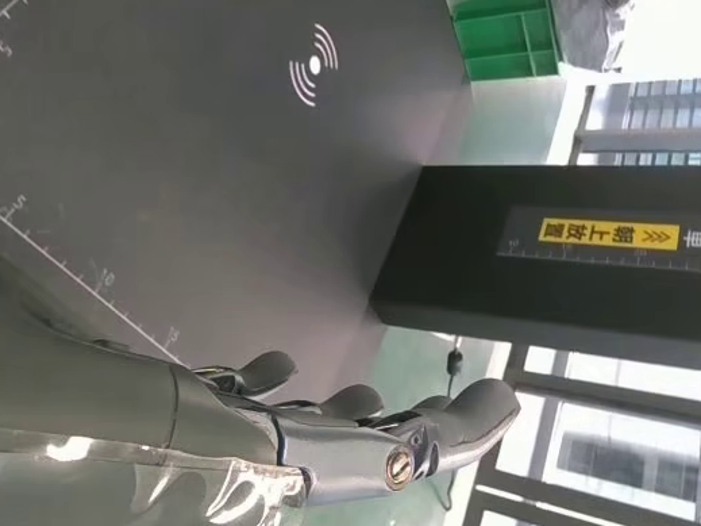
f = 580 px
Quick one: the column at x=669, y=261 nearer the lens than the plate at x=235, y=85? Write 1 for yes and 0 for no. 0
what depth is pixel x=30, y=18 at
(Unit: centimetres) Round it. 21cm
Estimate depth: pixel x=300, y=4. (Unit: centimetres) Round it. 34cm
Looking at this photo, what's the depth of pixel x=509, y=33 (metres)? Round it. 0.55m
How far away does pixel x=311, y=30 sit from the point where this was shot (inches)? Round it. 14in
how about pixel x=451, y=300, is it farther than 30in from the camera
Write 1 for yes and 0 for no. 0
